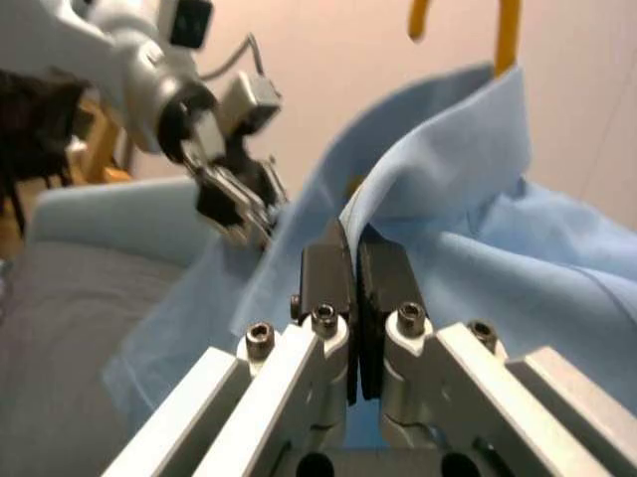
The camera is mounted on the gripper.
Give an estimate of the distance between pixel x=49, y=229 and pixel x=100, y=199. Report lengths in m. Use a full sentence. Measured in 3D, the distance from pixel x=49, y=229 to pixel x=100, y=199 is 0.154 metres.
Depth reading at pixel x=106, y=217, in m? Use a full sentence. The distance between the lens and pixel x=106, y=217 is 1.039 metres.
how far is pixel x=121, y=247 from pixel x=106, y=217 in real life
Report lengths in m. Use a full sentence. A straight line from pixel x=106, y=217 to pixel x=121, y=247 would be 0.087 metres long.
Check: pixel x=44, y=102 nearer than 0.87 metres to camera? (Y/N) N.
